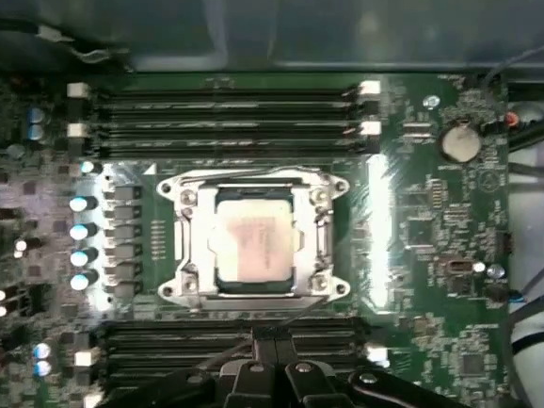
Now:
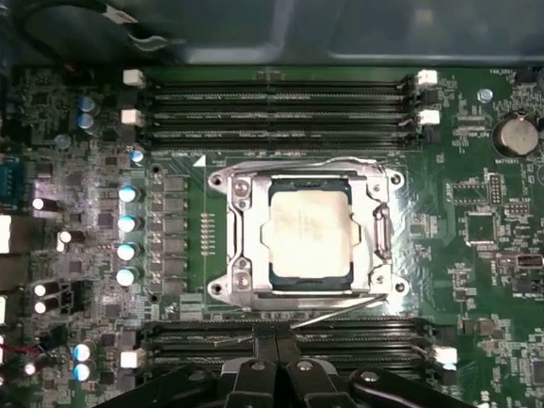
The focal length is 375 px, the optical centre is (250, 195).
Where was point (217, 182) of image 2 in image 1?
[167, 190]
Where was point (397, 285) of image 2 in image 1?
[338, 287]
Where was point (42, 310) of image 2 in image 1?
[3, 313]
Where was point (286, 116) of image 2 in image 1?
[233, 124]
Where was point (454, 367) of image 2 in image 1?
[386, 361]
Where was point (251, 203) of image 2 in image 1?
[198, 211]
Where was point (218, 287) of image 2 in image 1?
[169, 290]
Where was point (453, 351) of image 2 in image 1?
[383, 349]
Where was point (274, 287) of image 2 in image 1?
[220, 290]
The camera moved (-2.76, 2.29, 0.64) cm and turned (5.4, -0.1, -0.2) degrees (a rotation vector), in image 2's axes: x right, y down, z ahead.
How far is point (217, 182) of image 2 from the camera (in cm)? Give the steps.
In image 1: (167, 190)
Lens distortion: small
Corrected for the turn = (167, 190) rotated by (-5.4, 0.1, 0.2) degrees = (167, 225)
Parallax in x = 167 − 217 = -50 px
Pixels from centre = 167 − 250 = -83 px
Depth = (focal length × move right − pixels from centre × move ahead) ÷ parallax = (375 × (-2.76) − (-83) × 0.64) ÷ (-50) = (-1035 − (-53.12)) ÷ (-50) = -981.88 ÷ (-50) = 19.6 cm
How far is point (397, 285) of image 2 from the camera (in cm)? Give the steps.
In image 1: (338, 287)
Lens distortion: small
Corrected for the turn = (338, 287) rotated by (-5.4, 0.1, 0.2) degrees = (341, 326)
Parallax in x = 341 − 397 = -56 px
Pixels from centre = 341 − 250 = 91 px
Depth = (focal length × move right − pixels from centre × move ahead) ÷ parallax = (375 × (-2.76) − 91 × 0.64) ÷ (-56) = (-1035 − 58.24) ÷ (-56) = -1093.24 ÷ (-56) = 19.5 cm
